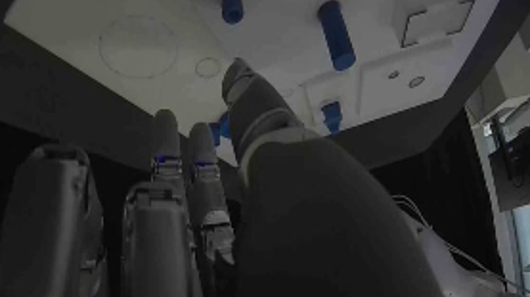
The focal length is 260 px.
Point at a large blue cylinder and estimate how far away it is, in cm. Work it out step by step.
Location: (330, 16)
Opposite edges: (326, 2), (346, 68)
Size in pixels = sqrt((346 - 326)^2 + (68 - 2)^2) = 69 px
Physical size ≈ 4.1 cm
Distance from the camera = focal length * physical size / size in pixels = 260 * 4.1 / 69 = 15.4 cm
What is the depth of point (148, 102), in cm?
24.1
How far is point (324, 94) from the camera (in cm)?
28.7
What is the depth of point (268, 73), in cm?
24.3
